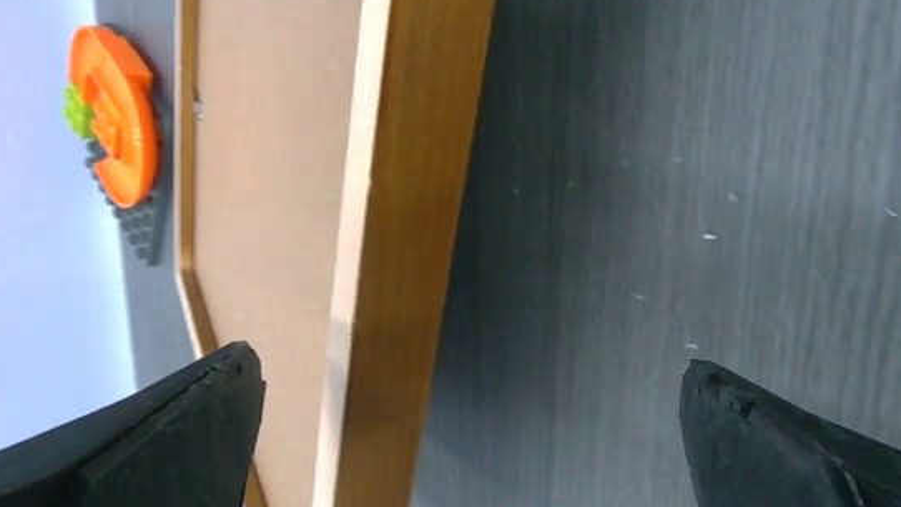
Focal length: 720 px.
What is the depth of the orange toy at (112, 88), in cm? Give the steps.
Real size ≈ 12.2 cm
Opposite edges: (96, 26), (142, 197)
Size in pixels = √((142 - 96)² + (197 - 26)²) = 177 px
Distance from the camera = focal length × real size / size in pixels = 720 × 12.2 / 177 = 49.6 cm
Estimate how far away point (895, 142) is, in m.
0.173
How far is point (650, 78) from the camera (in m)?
0.217
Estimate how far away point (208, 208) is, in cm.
40.6
